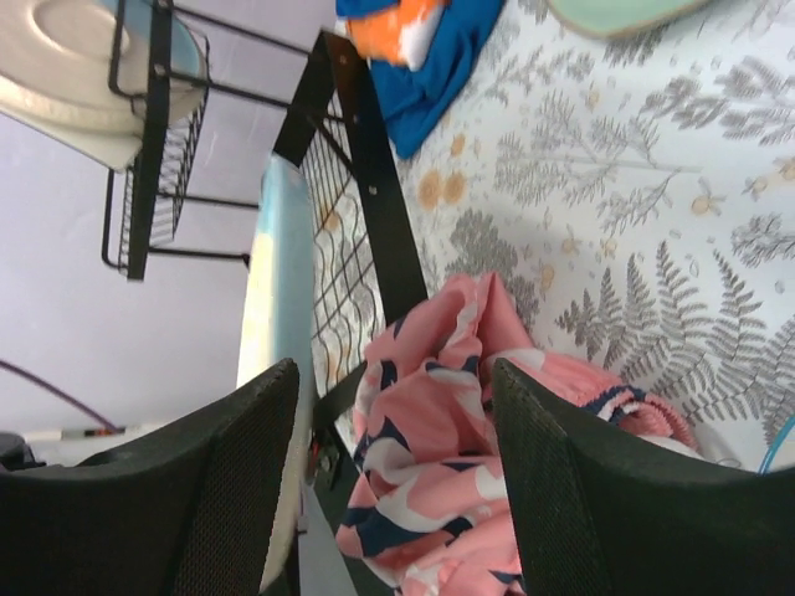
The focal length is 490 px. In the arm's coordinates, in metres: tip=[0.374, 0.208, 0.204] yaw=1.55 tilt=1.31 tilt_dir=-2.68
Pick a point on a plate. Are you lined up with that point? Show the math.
Plate: at (56, 42)
Where the gripper would land if lowered vertically: (718, 371)
Gap right in the picture ≈ -0.319 m
Gap up in the picture ≈ 0.264 m
Picture right, in the arm's axes = (cos(yaw), sin(yaw)) = (cos(1.55), sin(1.55)) = (0.021, 1.000)
Picture up, in the arm's axes = (-sin(yaw), cos(yaw)) = (-1.000, 0.021)
Move = gap right × picture right + gap up × picture up = -0.319 × (0.021, 1.000) + 0.264 × (-1.000, 0.021) = (-0.271, -0.313) m
Goal = tip + move = (0.374, 0.208) + (-0.271, -0.313) = (0.103, -0.105) m
Distance to move = √((-0.271)² + (-0.313)²) = 0.414 m
Lined up (within 0.02 m)? 0.414 ≥ 0.02, so no
